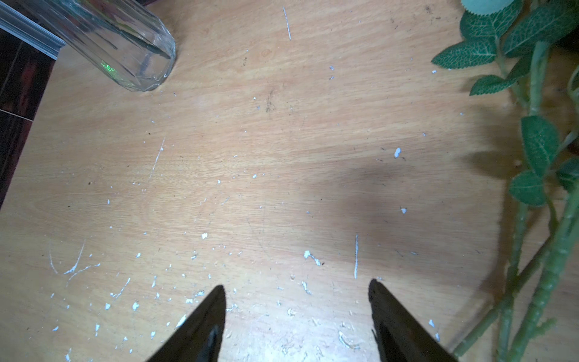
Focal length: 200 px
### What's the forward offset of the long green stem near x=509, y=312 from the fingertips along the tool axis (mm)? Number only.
16

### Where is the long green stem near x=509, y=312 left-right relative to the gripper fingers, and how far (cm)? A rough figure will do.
right by 13

